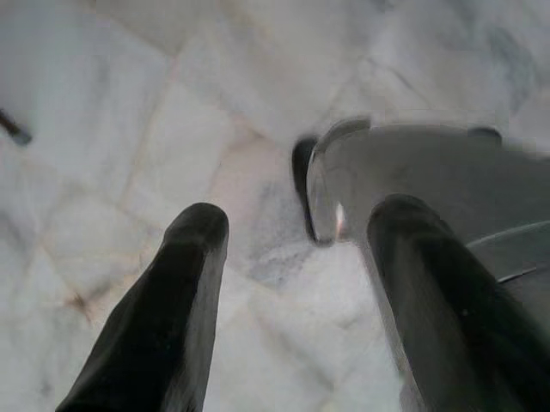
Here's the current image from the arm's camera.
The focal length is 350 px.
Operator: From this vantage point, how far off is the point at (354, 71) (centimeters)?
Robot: 53.0 centimeters.
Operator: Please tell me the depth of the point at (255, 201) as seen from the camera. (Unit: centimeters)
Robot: 56.9 centimeters.
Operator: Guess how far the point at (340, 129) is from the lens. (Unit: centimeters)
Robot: 52.3 centimeters.
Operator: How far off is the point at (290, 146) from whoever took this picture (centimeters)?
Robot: 54.8 centimeters.
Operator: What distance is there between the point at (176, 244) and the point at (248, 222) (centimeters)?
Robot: 50.4 centimeters.
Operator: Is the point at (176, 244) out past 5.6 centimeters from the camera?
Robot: Yep.
